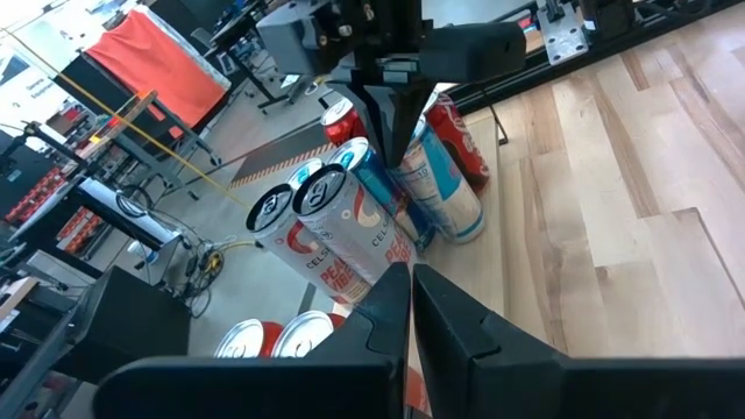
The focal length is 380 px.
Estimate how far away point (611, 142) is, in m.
0.418
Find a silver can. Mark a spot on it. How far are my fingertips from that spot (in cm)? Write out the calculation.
Where the fingertips would meet: pixel (410, 278), depth ≈ 11.0 cm
Silver can: pixel (338, 208), depth ≈ 28.5 cm
Forward = object depth - fingertip depth = 28.5 - 11.0 = 17.5 cm
Right of the fingertips ≈ -3.8 cm
Down from the fingertips ≈ -2.2 cm
Total distance = √(forward² + right² + down²) = √(17.5² + (-3.8)² + (-2.2)²) = 18.0 cm
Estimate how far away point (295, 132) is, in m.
3.493
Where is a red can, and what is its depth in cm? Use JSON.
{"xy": [440, 114], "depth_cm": 35.3}
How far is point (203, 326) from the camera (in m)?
2.341
